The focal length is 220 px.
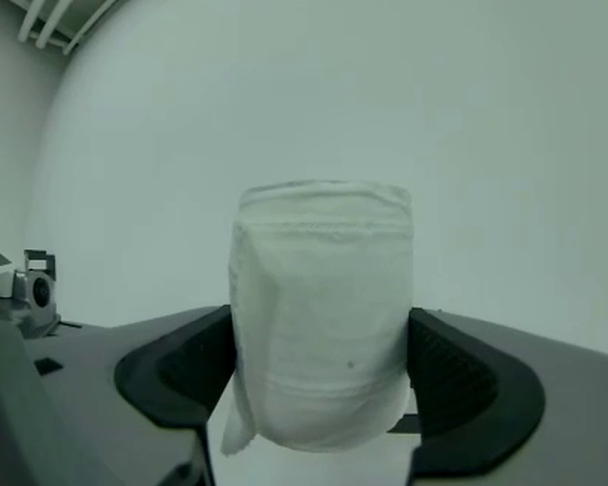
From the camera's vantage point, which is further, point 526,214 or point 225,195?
point 225,195

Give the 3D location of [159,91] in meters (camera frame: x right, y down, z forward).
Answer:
(-0.343, -0.332, 0.397)

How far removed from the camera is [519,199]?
18.6 centimetres

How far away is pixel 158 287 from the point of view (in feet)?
1.22

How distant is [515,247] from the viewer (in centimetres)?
19.1

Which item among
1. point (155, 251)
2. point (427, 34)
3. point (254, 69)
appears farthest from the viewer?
point (155, 251)

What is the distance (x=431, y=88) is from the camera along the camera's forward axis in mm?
214

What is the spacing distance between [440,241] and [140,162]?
554mm

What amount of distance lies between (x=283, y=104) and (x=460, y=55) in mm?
266

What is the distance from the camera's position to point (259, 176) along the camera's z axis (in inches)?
11.72

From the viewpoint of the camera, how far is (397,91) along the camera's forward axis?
229 millimetres

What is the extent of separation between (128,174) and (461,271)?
24.50 inches

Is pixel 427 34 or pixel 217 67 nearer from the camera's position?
pixel 427 34

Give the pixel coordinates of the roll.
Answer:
(323, 299)

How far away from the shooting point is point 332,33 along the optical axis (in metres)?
0.26

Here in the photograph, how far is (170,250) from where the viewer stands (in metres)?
0.36

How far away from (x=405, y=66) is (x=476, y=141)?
0.14 m

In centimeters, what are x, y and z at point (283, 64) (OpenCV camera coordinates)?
(-3.8, -28.0, 28.7)
